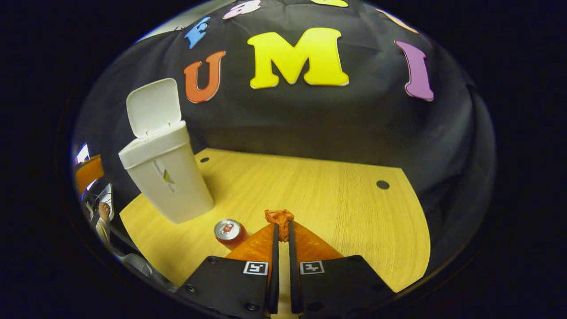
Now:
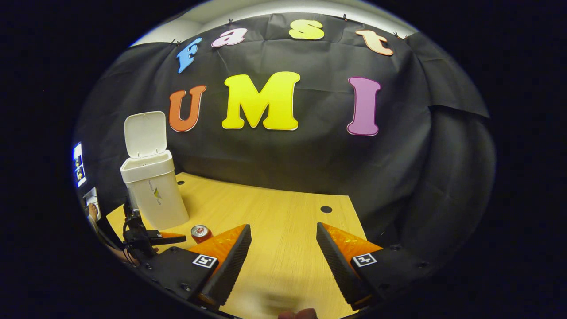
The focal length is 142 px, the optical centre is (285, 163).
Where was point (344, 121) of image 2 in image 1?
[401, 80]
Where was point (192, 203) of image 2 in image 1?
[218, 184]
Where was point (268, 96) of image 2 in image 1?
[306, 49]
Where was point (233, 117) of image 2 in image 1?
[263, 74]
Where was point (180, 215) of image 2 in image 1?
[201, 203]
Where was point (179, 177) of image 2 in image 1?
[203, 154]
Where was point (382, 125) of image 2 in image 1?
[436, 92]
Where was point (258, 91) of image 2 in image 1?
[293, 45]
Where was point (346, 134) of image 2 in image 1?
[405, 94]
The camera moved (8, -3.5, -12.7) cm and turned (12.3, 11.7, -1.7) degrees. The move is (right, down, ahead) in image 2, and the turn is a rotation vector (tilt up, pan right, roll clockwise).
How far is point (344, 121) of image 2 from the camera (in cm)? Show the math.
Same point in image 1: (401, 80)
Lens distortion: too large to triangulate
Depth ≈ 53.4 cm
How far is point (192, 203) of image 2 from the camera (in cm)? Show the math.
Same point in image 1: (218, 184)
Lens distortion: too large to triangulate
Depth ≈ 54.5 cm
